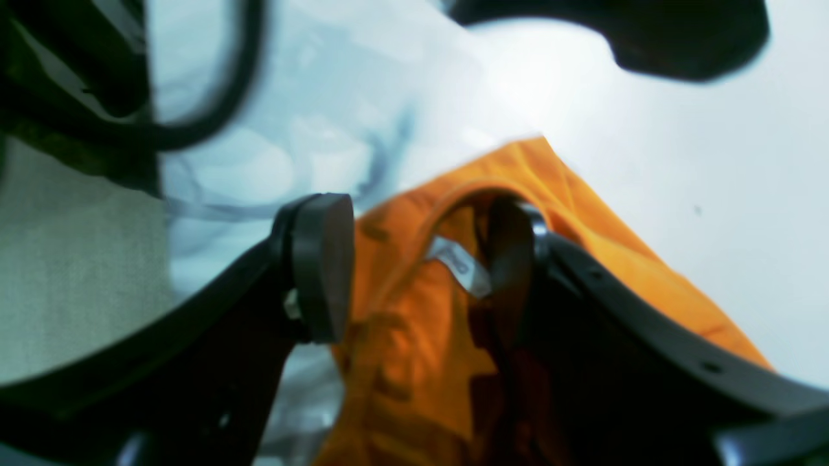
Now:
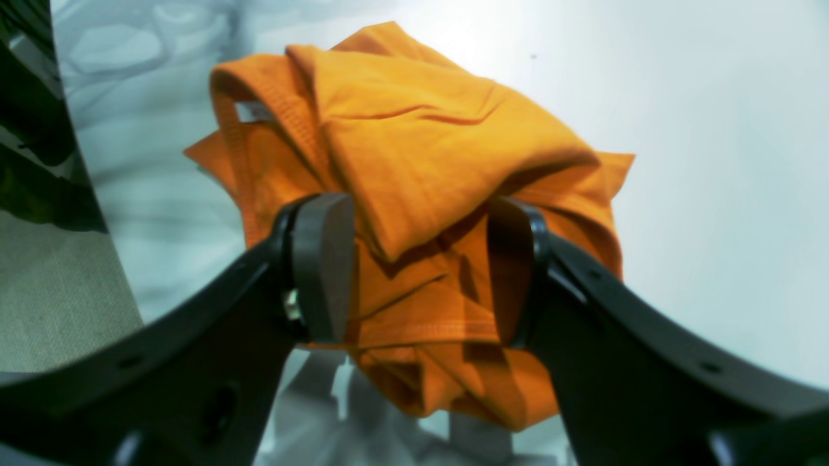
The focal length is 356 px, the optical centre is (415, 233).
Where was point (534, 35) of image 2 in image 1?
[694, 192]
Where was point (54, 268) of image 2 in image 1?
[93, 219]
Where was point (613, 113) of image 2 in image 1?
[771, 314]
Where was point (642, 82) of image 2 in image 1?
[811, 281]
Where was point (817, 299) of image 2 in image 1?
out of view
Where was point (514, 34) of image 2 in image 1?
[670, 186]
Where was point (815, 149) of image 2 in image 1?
out of view
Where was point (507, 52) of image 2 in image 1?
[658, 207]
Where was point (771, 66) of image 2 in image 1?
out of view
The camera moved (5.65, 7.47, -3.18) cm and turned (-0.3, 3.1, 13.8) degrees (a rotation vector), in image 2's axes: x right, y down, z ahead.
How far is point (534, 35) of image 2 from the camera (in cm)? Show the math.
In image 1: (694, 192)
Lens distortion: small
With the camera's turn undone = (694, 192) rotated by (0.3, -3.1, -13.8) degrees = (647, 131)
Shift in x = 647 - 534 = 113 px
Pixels from centre = 647 - 415 = 232 px
Depth = (focal length * move right - pixels from centre * move ahead) / shift = (356 * 5.65 - 232 * (-3.18)) / 113 = (2011.4 - (-737.76)) / 113 = 2749.16 / 113 = 24.3 cm
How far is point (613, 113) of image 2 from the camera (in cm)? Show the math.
In image 1: (771, 314)
Lens distortion: small
With the camera's turn undone = (771, 314) rotated by (0.3, -3.1, -13.8) degrees = (742, 227)
Shift in x = 742 - 613 = 129 px
Pixels from centre = 742 - 415 = 327 px
Depth = (focal length * move right - pixels from centre * move ahead) / shift = (356 * 5.65 - 327 * (-3.18)) / 129 = (2011.4 - (-1039.86)) / 129 = 3051.26 / 129 = 23.7 cm
